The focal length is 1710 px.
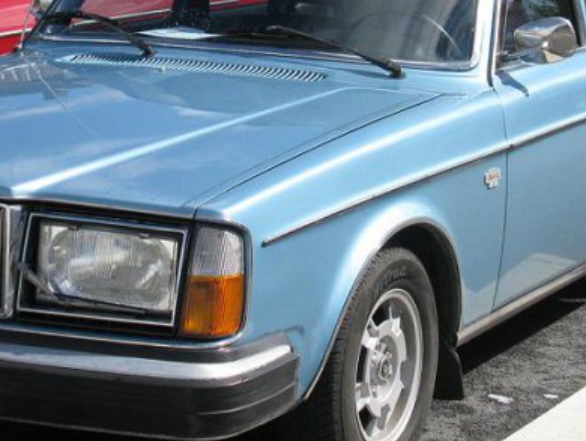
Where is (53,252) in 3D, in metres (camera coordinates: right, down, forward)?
(-0.58, 0.08, 4.15)

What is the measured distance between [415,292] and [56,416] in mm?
1190

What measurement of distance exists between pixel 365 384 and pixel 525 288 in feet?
3.45

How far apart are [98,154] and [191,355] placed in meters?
0.65

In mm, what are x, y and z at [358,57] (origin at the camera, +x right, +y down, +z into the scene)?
(204, -507, 5342)

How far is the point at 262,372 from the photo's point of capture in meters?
4.09

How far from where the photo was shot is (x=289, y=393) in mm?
4208

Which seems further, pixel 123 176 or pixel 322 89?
pixel 322 89

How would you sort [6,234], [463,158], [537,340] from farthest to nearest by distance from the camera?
[537,340] → [463,158] → [6,234]

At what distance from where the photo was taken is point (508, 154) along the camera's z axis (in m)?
5.26

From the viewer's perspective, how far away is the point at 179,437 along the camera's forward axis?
4.01 metres

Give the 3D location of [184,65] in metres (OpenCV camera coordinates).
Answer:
(-0.34, -0.49, 5.37)

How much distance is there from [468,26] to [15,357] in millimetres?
2019

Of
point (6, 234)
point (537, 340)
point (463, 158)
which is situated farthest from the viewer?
point (537, 340)

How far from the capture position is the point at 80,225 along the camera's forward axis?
163 inches

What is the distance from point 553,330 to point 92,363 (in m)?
2.95

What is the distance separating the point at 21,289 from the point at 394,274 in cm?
105

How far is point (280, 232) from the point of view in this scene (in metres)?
4.17

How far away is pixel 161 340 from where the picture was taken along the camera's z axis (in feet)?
13.4

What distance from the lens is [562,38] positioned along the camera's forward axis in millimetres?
5563

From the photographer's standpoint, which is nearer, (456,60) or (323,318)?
(323,318)

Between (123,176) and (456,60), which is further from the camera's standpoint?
(456,60)

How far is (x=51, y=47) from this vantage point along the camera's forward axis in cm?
580
